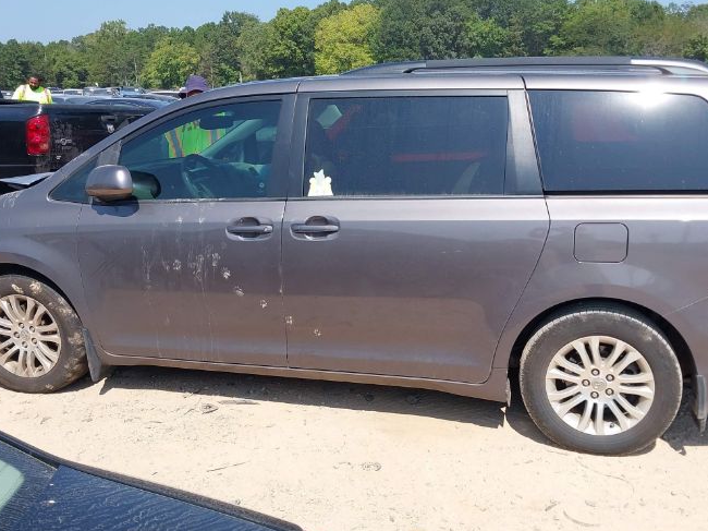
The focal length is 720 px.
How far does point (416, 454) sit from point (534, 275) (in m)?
1.08

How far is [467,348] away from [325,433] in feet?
2.99

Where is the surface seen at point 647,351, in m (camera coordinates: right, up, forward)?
(1.39, -0.41, 3.34)

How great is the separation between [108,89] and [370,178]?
129 feet

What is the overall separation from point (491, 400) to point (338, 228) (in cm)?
123

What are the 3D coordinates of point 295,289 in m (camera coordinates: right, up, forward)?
(-0.30, -0.12, 3.74)

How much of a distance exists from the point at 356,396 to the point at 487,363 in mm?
1003

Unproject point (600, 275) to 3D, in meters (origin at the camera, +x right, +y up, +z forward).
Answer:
(1.15, -0.05, 3.30)

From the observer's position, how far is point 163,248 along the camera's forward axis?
13.0ft

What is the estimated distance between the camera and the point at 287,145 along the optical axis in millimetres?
3824

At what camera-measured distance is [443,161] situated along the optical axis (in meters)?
3.58

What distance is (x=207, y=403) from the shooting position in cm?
427

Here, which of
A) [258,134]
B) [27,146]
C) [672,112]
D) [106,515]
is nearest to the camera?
[106,515]

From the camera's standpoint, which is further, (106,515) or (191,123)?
(191,123)

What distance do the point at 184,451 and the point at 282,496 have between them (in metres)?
0.70

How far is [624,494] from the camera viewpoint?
3.21 metres

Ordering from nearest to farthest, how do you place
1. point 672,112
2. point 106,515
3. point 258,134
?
1. point 106,515
2. point 672,112
3. point 258,134

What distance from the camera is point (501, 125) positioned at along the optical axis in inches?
139

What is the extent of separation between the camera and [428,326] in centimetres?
360

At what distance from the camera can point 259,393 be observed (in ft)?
14.4

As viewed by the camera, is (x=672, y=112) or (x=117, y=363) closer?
(x=672, y=112)

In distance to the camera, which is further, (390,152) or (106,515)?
(390,152)

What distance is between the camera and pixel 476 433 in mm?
3794
